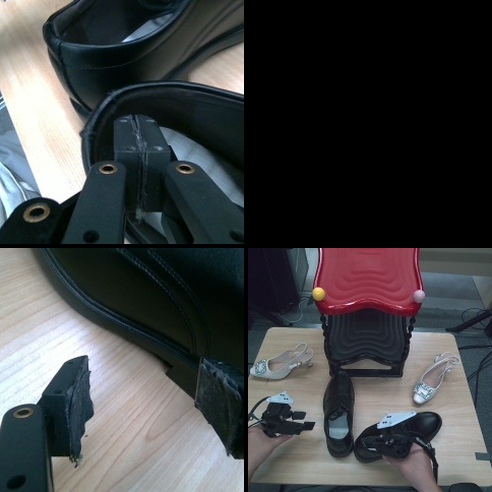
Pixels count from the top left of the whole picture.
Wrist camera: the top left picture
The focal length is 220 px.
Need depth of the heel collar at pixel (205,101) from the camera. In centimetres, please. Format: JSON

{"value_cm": 11.0}

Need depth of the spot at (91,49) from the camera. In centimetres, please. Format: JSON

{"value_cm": 11.7}

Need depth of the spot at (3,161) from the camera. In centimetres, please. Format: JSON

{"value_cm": 29.1}

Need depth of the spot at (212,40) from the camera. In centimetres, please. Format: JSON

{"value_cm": 17.0}

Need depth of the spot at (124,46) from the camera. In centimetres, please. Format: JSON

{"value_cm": 11.7}

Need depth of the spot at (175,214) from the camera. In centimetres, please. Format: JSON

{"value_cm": 7.0}

